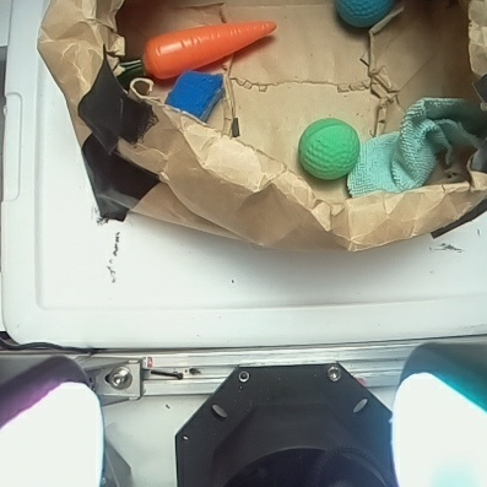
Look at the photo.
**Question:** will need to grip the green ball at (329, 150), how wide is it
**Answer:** 4.1 cm.

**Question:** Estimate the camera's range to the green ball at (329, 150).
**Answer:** 26.7 cm.

